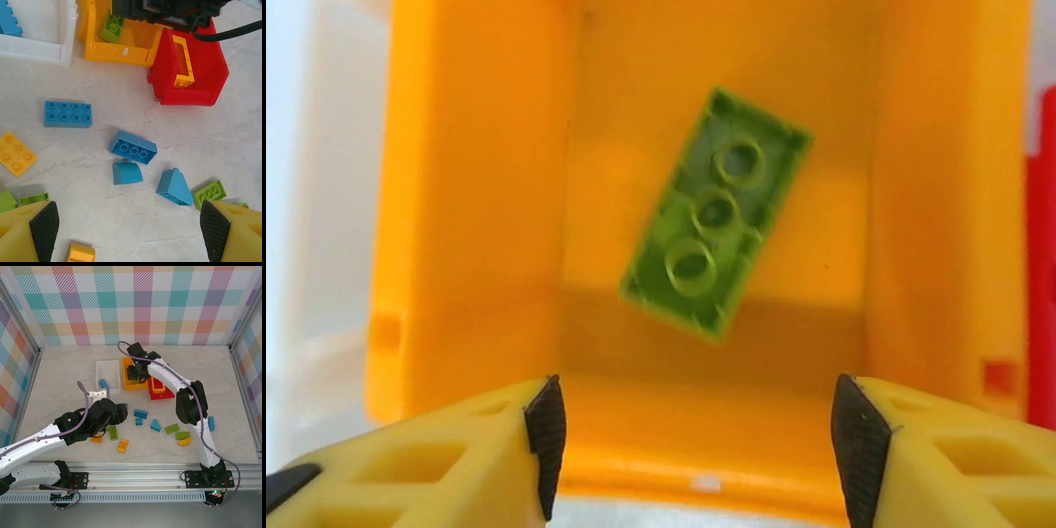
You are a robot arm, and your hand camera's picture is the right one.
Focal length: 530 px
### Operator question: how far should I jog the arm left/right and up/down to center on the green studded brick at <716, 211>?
6 millimetres to the right; 6 millimetres up

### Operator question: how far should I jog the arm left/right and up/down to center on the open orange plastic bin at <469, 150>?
51 millimetres to the left; 31 millimetres up

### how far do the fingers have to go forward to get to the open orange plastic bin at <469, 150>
approximately 43 millimetres

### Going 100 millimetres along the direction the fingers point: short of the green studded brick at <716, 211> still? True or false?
false

